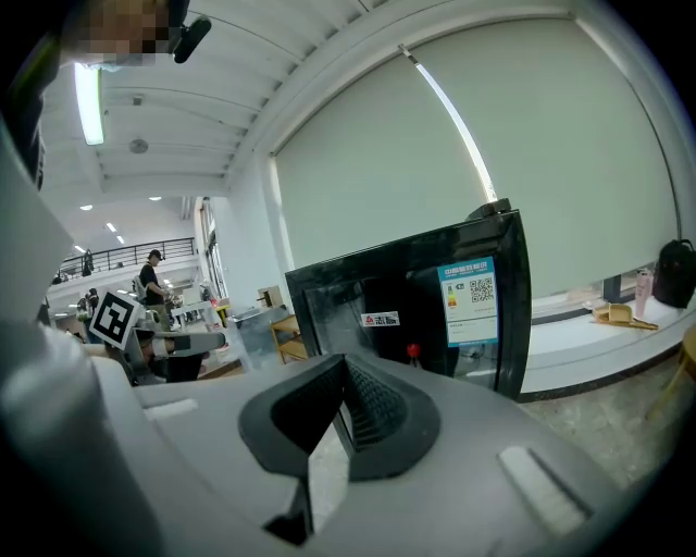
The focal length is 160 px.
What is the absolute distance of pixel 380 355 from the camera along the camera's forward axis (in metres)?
0.247

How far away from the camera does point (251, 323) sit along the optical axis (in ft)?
4.059

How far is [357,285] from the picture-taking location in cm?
24.7

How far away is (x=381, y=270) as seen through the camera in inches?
8.81

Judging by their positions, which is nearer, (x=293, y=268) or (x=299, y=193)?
(x=299, y=193)

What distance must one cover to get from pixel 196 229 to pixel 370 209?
254.94 inches

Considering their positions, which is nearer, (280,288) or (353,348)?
(353,348)

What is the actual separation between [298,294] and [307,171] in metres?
1.469

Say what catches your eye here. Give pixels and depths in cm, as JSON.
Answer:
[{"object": "small red-and-white sticker", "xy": [382, 318], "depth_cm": 23.4}, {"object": "energy label", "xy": [473, 301], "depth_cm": 16.7}]

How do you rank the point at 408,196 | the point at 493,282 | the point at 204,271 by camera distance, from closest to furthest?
the point at 493,282 < the point at 408,196 < the point at 204,271

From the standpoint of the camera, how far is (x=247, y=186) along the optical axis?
1.709 m

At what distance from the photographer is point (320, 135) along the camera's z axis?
3.951 feet

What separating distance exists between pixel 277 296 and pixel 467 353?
1.673m

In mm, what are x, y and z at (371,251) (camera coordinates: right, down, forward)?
(36, -32, 228)

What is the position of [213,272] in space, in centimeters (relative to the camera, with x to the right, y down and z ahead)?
(-410.3, -6.3, 431.5)

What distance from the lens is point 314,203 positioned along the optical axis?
1383mm

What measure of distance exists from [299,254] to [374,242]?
0.823m

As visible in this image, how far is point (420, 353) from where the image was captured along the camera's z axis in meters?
0.212
